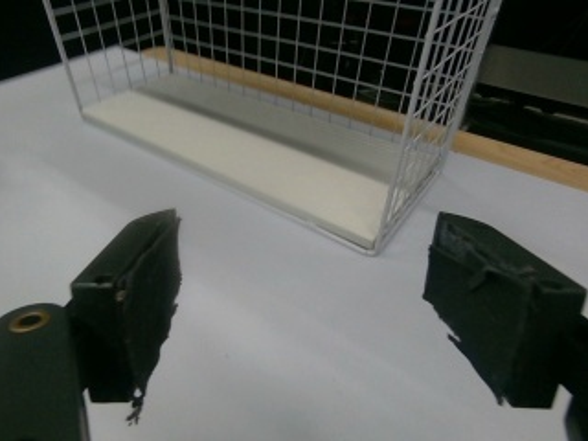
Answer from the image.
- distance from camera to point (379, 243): 0.322 m.
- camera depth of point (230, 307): 0.279 m.
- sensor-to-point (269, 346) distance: 0.258 m.
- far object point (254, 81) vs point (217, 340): Point (254, 81).
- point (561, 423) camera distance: 0.232 m.
